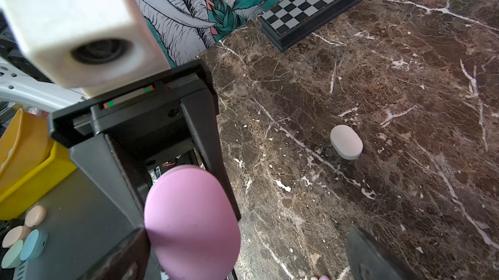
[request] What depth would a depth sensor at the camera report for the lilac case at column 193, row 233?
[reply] 4 in
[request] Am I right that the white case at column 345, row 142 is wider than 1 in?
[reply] yes
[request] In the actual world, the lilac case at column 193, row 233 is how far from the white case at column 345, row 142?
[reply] 12 in
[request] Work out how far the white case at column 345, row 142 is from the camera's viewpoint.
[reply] 14 in
